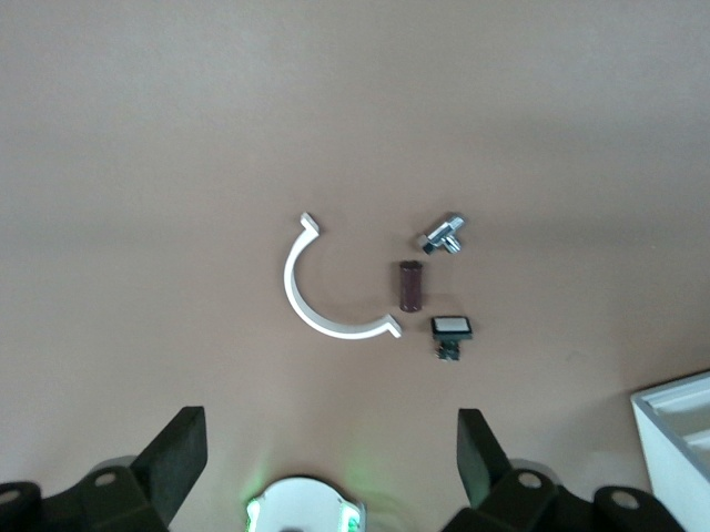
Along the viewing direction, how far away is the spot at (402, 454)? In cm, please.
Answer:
Around 67.7 centimeters
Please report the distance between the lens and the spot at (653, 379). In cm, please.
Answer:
Around 60.6 centimeters
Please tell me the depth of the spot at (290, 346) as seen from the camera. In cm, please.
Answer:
Around 60.6 centimeters
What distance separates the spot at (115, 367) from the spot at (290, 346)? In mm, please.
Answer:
Around 267 millimeters
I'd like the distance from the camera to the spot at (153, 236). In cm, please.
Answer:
Around 55.0 centimeters
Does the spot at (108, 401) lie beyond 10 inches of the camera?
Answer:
Yes
